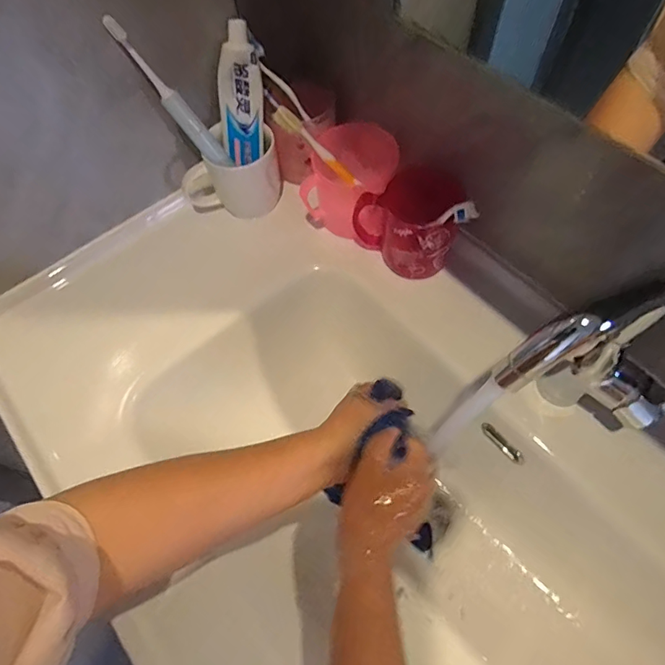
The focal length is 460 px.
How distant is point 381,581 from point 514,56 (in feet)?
5.582

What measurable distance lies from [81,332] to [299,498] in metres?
0.337

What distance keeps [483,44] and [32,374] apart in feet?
2.935

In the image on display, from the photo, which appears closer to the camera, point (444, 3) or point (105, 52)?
point (105, 52)

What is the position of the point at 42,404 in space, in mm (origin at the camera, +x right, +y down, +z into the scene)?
(-303, 75, 482)

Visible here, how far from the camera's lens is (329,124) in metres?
0.554

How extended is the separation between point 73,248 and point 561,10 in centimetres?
161.8

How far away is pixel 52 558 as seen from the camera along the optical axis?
24.2cm

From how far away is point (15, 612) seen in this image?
228mm

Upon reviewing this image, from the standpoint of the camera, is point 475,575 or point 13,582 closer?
point 13,582

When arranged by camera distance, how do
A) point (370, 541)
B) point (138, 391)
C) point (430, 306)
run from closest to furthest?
point (370, 541) < point (138, 391) < point (430, 306)

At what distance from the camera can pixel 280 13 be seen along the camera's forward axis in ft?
1.646

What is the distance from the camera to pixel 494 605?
52.3 centimetres

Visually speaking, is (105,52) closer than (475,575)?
Yes

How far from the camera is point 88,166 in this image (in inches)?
19.96

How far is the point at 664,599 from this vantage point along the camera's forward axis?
46.9cm

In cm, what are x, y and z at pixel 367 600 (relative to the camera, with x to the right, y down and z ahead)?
(2.6, 19.7, 33.9)

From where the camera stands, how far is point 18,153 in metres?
0.444

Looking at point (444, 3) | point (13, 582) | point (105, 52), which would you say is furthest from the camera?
point (444, 3)

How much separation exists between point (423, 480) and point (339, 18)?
48.8 cm

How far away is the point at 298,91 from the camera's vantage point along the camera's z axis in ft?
1.869

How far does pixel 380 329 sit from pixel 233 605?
346mm

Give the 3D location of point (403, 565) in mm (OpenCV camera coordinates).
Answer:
(84, 278, 550)
